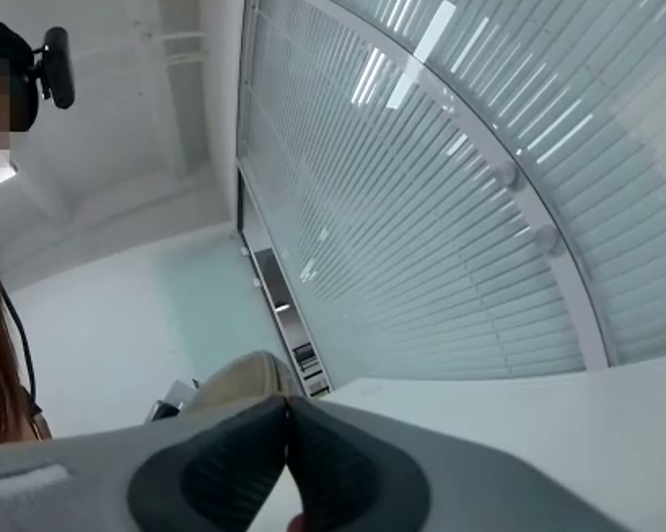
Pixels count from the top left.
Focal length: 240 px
<question>I'd like to know how much farther the point at (x=438, y=342) is than the point at (x=396, y=113) from where the camera is. Answer in meters. Answer in JSON.</question>
<answer>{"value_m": 0.08}</answer>
<question>From the camera's point of view, is the point at (x=293, y=267) or the point at (x=109, y=109) farther away? Answer in JSON.</question>
<answer>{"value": "point at (x=109, y=109)"}</answer>
<question>Can you tell how far the point at (x=176, y=57) is from the camera in meters? Answer in JSON.</question>
<answer>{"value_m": 1.41}</answer>
